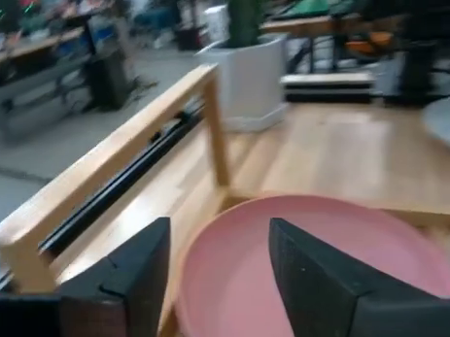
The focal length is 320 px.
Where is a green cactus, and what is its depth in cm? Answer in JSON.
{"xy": [246, 15], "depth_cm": 47.6}
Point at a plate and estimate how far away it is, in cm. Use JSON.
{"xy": [230, 315], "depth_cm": 23.8}
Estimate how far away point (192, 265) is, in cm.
27.9
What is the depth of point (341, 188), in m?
0.38
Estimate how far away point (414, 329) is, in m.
0.05
